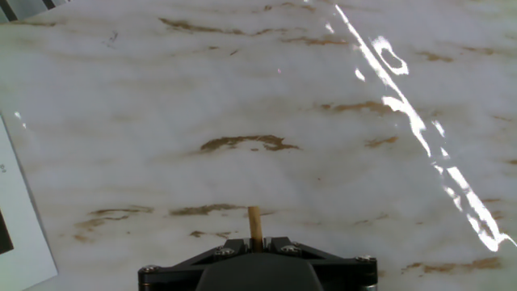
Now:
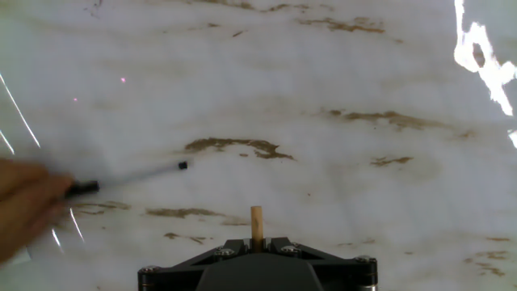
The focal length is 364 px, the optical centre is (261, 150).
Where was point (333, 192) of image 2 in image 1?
[339, 174]
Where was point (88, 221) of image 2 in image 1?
[112, 226]
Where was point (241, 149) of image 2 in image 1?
[251, 144]
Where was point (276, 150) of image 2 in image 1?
[282, 142]
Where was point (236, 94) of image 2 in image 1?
[239, 98]
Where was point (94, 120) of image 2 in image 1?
[115, 131]
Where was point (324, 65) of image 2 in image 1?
[308, 70]
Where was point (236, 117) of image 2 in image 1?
[242, 117]
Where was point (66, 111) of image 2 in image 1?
[88, 126]
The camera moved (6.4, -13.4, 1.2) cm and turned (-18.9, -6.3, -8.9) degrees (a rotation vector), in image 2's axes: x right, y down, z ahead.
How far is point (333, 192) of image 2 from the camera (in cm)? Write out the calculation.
Same point in image 1: (339, 174)
Lens distortion: small
Without the rotation = (339, 174) rotated by (18.9, 6.3, 8.9) degrees = (390, 67)
Parallax in y = 67 - 192 = -125 px
Pixels from centre = 67 - 150 = -83 px
Depth = (focal length * move down - pixels from centre * move ahead) / parallax = (364 * (-13.4) - (-83) * 1.2) / (-125) = (-4877.6 - (-99.6)) / (-125) = -4778 / (-125) = 38.2 cm
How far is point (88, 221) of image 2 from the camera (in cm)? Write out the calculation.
Same point in image 1: (112, 226)
Lens distortion: small
Without the rotation = (112, 226) rotated by (18.9, 6.3, 8.9) degrees = (157, 84)
Parallax in y = 84 - 221 = -137 px
Pixels from centre = 84 - 150 = -66 px
Depth = (focal length * move down - pixels from centre * move ahead) / parallax = (364 * (-13.4) - (-66) * 1.2) / (-137) = (-4877.6 - (-79.2)) / (-137) = -4798.4 / (-137) = 35.0 cm
